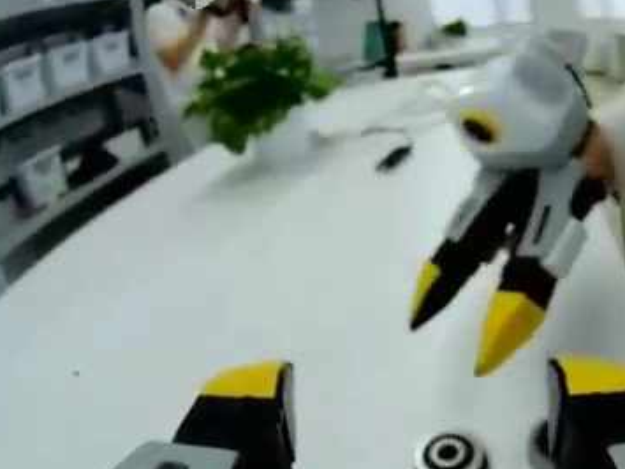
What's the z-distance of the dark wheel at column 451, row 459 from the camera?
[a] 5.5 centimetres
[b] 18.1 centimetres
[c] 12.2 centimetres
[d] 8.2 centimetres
b

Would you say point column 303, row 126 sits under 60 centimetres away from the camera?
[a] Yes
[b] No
b

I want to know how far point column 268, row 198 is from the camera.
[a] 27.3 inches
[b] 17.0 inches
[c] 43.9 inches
a

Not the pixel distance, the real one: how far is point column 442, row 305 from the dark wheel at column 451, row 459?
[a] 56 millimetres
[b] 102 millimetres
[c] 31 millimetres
b

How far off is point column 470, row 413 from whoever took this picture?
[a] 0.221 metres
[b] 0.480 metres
a

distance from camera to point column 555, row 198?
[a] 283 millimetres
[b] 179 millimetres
b

